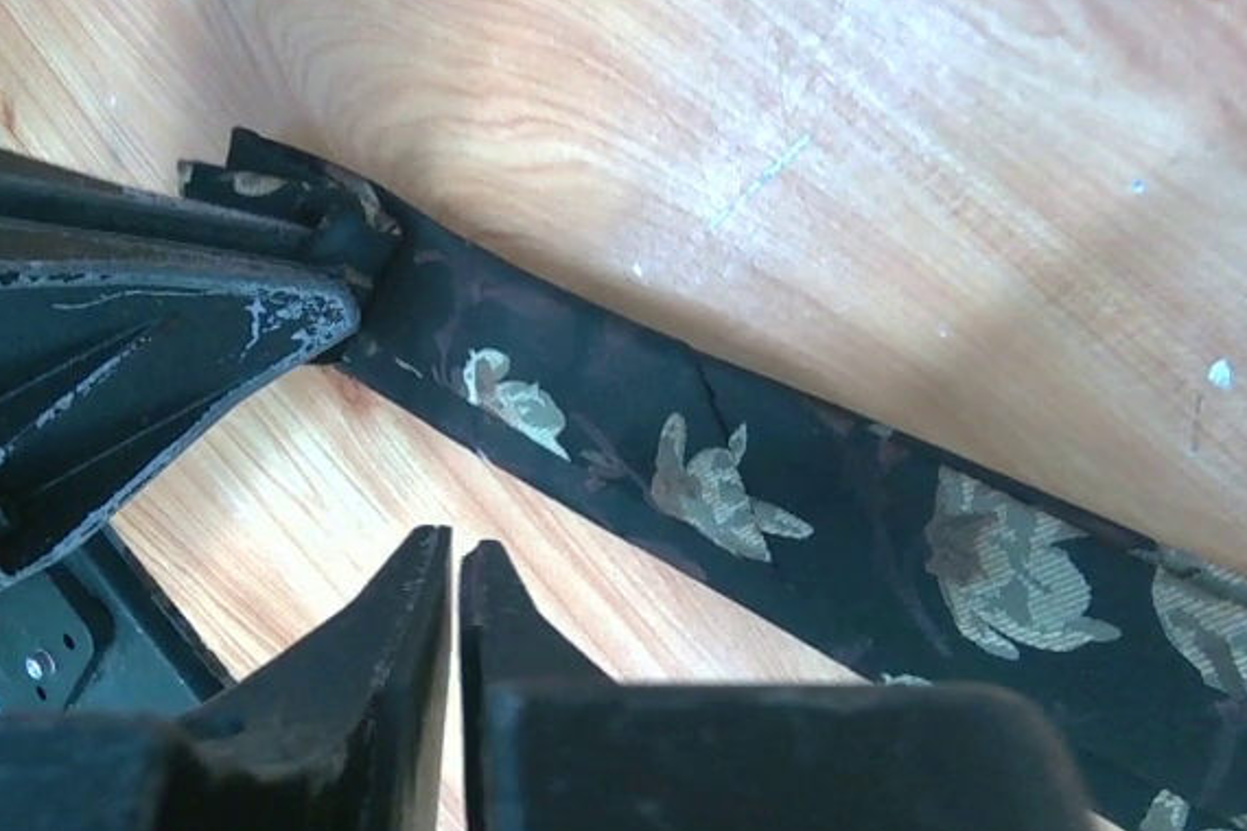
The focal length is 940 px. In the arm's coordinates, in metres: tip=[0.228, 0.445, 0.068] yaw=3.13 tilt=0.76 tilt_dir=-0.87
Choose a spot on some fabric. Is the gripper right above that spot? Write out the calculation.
Fabric: at (1239, 709)
Where the gripper would land: (571, 472)
Error right in the image ≈ 0.106 m
Error up in the image ≈ -0.014 m
Image right, in the arm's axes = (cos(yaw), sin(yaw)) = (cos(3.13), sin(3.13)) = (-1.000, 0.012)
Image up, in the arm's axes = (-sin(yaw), cos(yaw)) = (-0.012, -1.000)
Move = error right · image right + error up · image up = 0.106 · (-1.000, 0.012) + (-0.014) · (-0.012, -1.000) = (-0.106, 0.015) m
Goal = tip + move = (0.228, 0.445) + (-0.106, 0.015) = (0.122, 0.460) m
Distance to move = √((-0.106)² + 0.015²) = 0.107 m
Lined up (within 0.02 m)? 0.107 ≥ 0.02, so no
